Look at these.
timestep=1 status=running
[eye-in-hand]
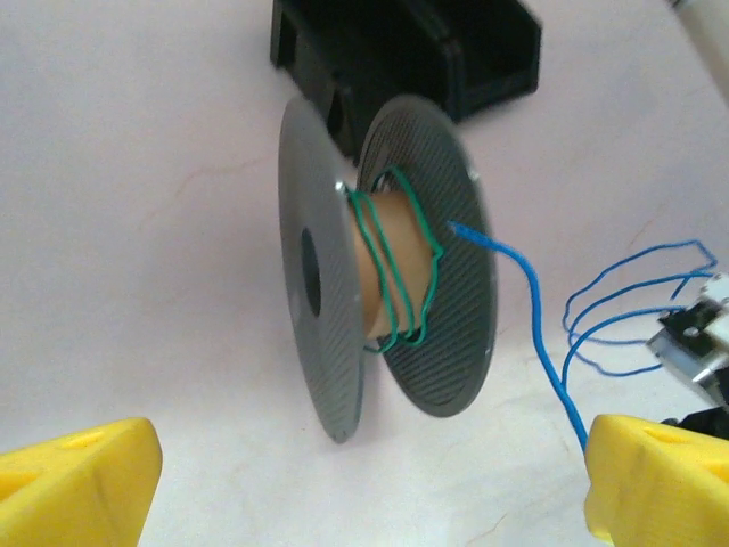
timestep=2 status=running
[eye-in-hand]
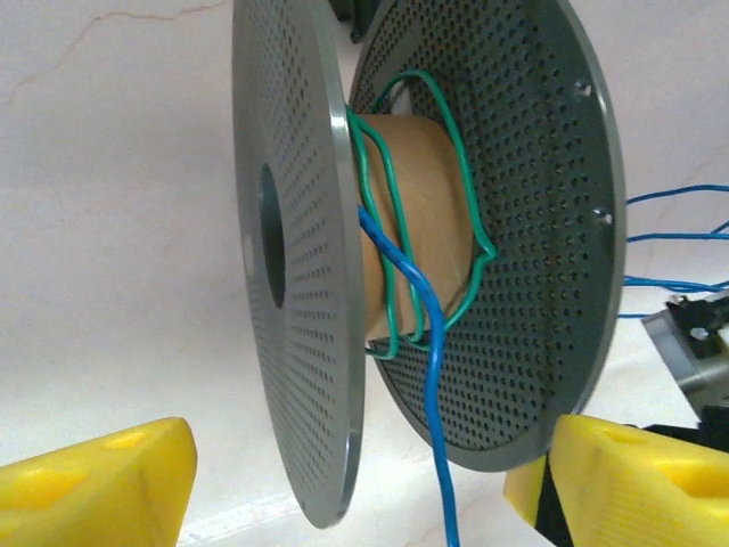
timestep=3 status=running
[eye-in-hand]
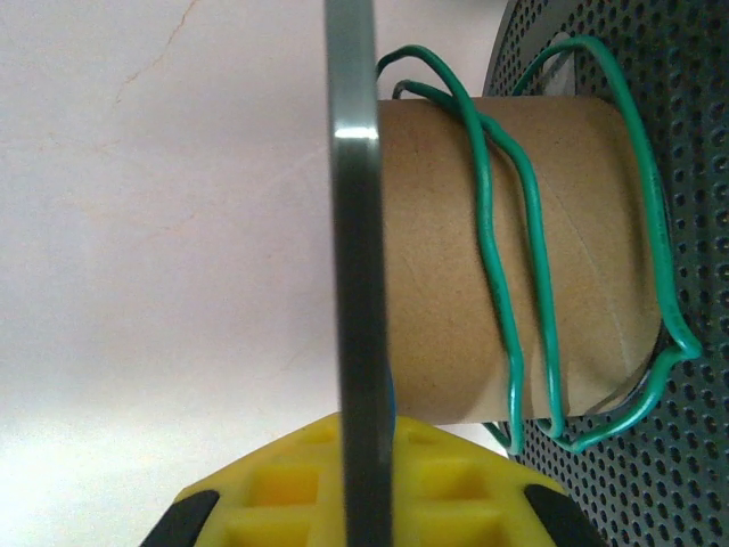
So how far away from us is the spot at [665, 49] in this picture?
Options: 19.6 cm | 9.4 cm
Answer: 9.4 cm
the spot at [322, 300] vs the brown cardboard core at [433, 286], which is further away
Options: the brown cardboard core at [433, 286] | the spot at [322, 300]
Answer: the spot at [322, 300]
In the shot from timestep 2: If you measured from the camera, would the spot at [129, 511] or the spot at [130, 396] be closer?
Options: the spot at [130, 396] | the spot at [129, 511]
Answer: the spot at [129, 511]
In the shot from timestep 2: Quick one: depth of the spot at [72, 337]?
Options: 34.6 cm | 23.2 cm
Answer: 23.2 cm
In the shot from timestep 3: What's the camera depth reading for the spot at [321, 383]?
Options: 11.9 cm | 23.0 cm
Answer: 23.0 cm
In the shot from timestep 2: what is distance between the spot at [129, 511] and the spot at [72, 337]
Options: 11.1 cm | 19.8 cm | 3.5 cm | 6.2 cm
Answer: 19.8 cm
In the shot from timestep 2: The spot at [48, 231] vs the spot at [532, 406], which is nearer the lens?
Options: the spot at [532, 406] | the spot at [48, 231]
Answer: the spot at [532, 406]
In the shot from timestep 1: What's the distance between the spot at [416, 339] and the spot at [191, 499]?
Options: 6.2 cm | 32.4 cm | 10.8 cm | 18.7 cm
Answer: 18.7 cm
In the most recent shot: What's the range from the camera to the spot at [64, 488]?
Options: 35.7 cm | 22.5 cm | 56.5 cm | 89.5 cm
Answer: 22.5 cm
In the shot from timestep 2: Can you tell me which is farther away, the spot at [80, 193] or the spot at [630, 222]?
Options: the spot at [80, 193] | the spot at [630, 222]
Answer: the spot at [630, 222]
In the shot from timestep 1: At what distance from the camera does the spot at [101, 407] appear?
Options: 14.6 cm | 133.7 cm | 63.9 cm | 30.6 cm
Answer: 30.6 cm
